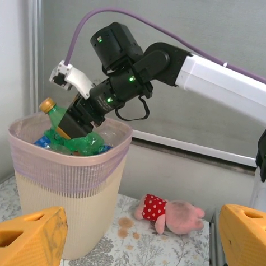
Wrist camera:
### Test item: indicate whether the green bottle located at (x=57, y=119) is located left or right of the gripper.
left

### What's the remaining forward stroke to the green bottle located at (x=57, y=119)? (in inches)
13.5

